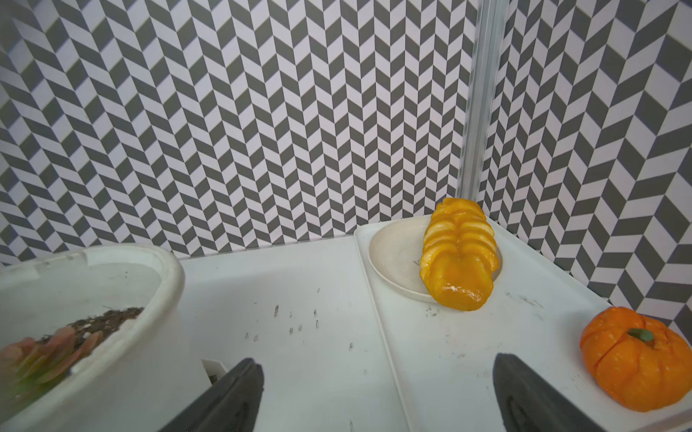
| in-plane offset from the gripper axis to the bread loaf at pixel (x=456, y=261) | 11.0 centimeters right, 7.4 centimeters down |
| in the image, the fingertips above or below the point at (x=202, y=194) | below |
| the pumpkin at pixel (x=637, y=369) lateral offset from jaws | 22.2 centimeters right |
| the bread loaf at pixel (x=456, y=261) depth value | 28.2 centimeters |
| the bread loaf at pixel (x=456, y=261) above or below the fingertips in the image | above |
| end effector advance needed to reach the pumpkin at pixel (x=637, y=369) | 6.5 centimeters |
